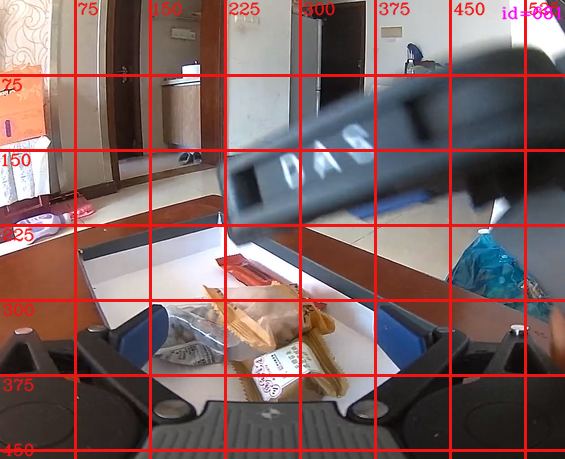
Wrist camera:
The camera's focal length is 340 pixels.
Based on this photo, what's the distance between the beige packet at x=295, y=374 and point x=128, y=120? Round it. Around 355cm.
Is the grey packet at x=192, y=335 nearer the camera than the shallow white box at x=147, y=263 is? Yes.
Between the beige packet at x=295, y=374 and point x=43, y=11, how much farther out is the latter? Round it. Around 113cm.
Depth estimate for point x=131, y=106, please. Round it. Around 305cm.
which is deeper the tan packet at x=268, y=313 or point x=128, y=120 Point x=128, y=120.
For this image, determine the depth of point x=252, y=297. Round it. Around 21cm.
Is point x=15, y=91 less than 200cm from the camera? Yes.
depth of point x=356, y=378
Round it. Around 21cm.
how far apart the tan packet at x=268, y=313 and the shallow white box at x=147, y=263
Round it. Around 19cm.
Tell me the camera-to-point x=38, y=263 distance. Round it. Around 33cm.
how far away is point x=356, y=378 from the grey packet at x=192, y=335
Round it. Around 11cm.
